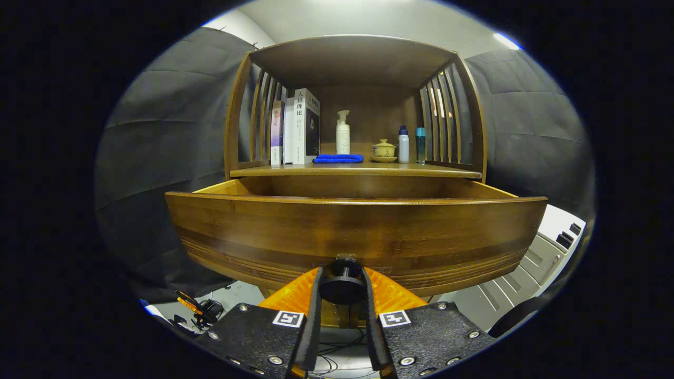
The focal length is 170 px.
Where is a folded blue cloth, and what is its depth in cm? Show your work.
Pixel: (338, 158)
Endpoints: (315, 158), (363, 158)
Apparent size = 363 - 315 = 48 px
True size ≈ 13.9 cm
Distance from the camera = focal length * true size / apparent size = 170 * 13.9 / 48 = 49.2 cm
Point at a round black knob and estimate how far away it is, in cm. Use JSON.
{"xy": [342, 286], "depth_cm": 10.9}
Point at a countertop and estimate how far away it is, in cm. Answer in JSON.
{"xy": [453, 170], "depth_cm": 28.6}
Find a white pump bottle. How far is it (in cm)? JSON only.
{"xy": [343, 132], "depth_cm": 50.5}
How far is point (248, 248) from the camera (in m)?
0.16
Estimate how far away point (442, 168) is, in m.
0.35
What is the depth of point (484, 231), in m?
0.13
